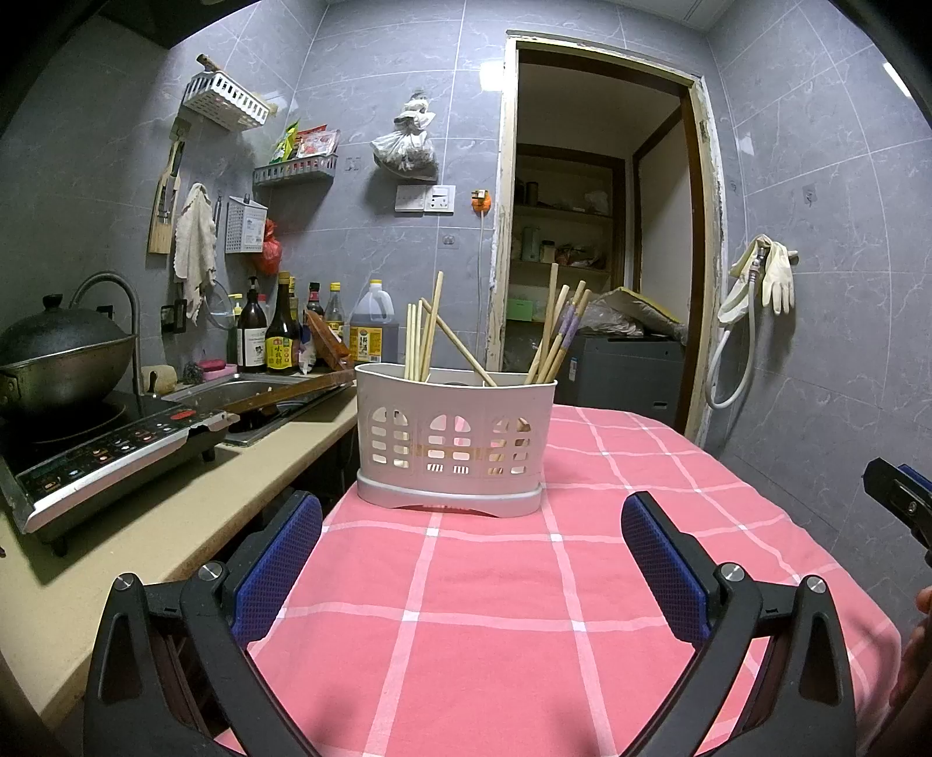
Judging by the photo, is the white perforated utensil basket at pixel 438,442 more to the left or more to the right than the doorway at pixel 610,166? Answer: left
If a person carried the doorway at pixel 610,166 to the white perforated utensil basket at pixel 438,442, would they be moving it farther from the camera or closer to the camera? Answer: closer
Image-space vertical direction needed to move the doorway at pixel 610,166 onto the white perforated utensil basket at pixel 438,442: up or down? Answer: down
